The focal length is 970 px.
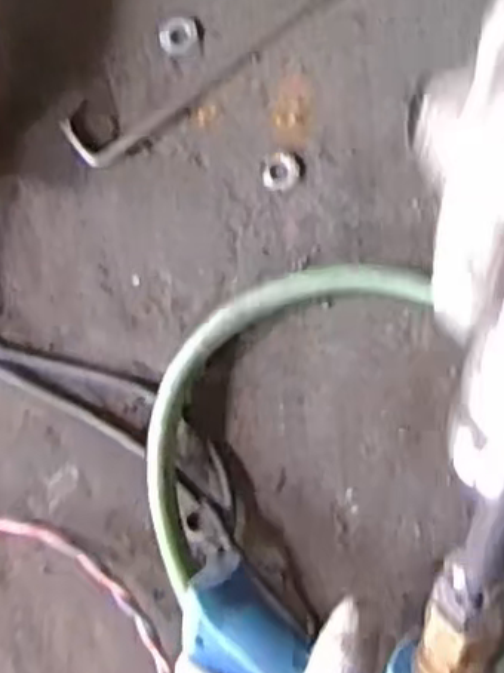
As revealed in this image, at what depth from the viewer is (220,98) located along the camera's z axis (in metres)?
0.581

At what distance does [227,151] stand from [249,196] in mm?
30

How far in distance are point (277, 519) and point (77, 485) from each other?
0.123m

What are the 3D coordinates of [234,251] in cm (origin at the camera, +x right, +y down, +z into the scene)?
(-1.0, -5.1, 58.2)

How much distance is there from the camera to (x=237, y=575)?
0.503 metres

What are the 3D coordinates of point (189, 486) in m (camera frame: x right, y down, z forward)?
(-0.036, 0.086, 0.591)

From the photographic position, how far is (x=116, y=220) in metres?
0.596

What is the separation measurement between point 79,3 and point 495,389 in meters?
0.431

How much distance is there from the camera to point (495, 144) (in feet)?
0.670

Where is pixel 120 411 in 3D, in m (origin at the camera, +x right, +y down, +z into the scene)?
(-0.077, 0.043, 0.602)

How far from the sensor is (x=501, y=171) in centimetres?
21.0

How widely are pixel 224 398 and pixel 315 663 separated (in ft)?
0.610

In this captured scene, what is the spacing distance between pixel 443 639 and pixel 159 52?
1.263 feet

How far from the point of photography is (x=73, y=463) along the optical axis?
2.009 ft

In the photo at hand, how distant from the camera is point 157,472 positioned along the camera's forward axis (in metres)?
0.576

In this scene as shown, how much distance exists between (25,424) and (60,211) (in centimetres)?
13.1

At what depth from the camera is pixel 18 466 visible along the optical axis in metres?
0.616

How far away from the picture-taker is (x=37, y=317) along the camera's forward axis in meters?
0.611
